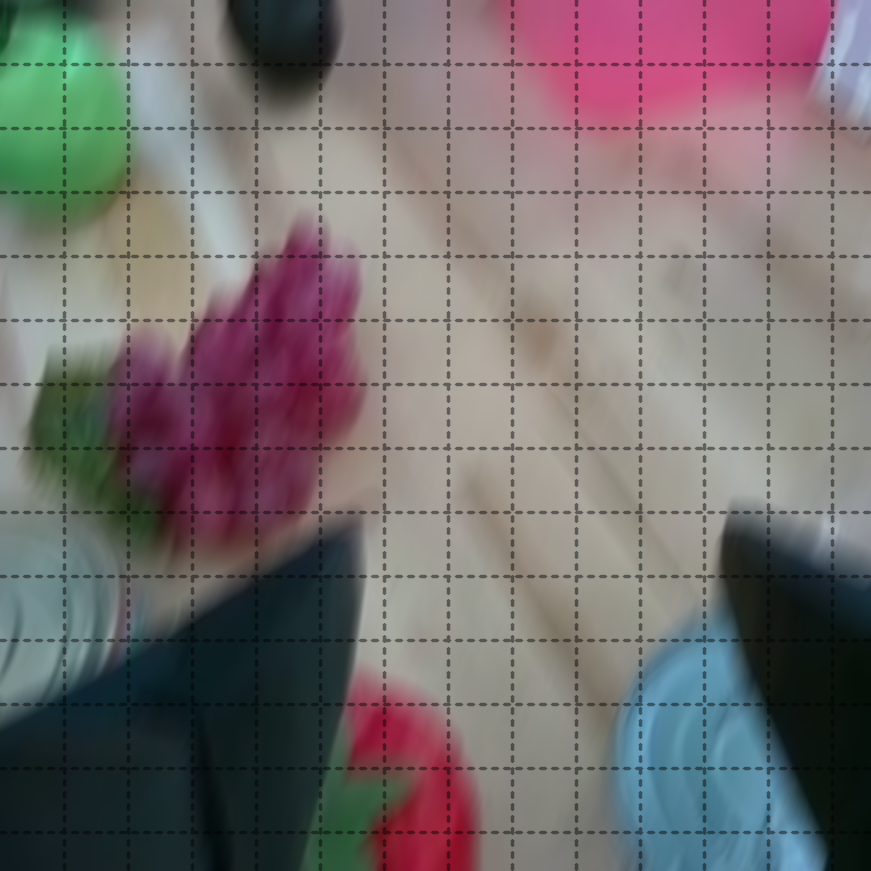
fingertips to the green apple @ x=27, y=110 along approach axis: 25.1 cm
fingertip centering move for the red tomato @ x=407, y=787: Left by 2.6 cm, down by 7.3 cm
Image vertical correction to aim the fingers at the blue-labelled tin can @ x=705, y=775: Down
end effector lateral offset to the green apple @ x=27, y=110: Left by 19.8 cm
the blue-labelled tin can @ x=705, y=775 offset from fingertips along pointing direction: 5.2 cm
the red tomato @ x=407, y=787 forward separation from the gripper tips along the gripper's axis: 3.3 cm
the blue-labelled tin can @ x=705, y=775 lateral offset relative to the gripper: Right by 4.3 cm
